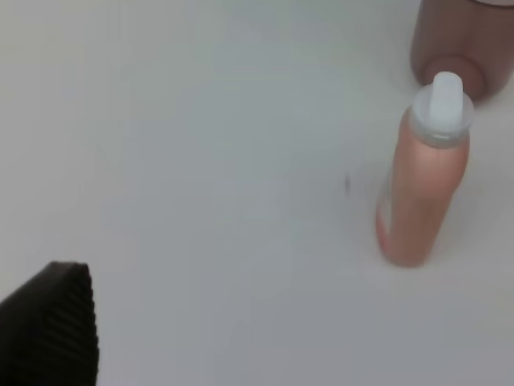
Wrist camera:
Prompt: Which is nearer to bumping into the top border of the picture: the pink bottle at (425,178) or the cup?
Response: the cup

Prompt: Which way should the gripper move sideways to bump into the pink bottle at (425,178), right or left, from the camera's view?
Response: right

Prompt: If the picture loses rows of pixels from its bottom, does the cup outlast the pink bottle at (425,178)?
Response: yes

